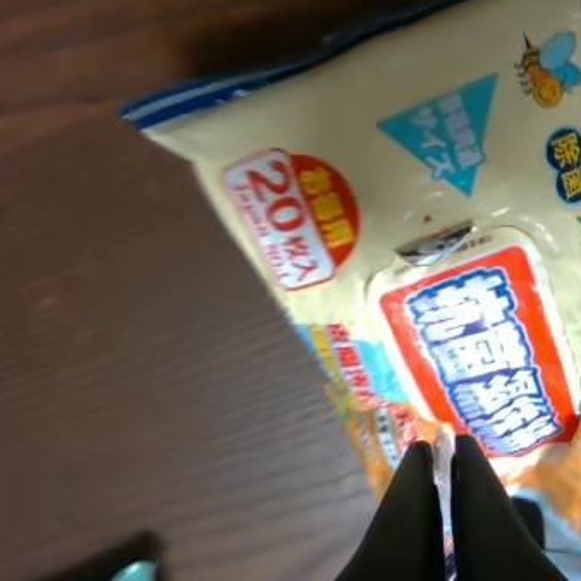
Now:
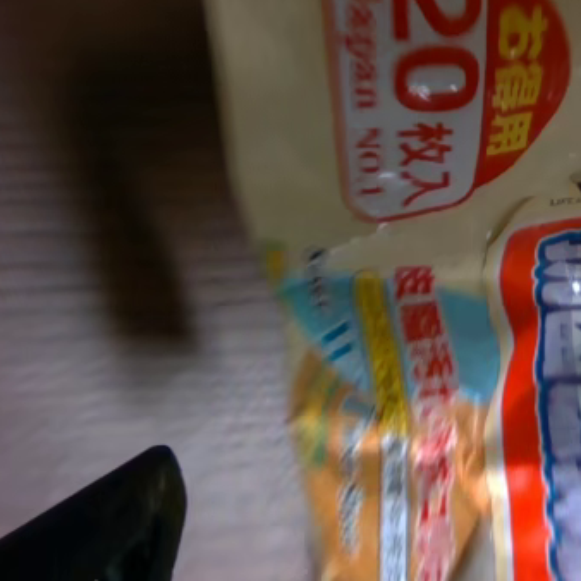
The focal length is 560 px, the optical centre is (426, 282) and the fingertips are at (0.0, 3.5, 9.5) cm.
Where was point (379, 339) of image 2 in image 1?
[328, 362]
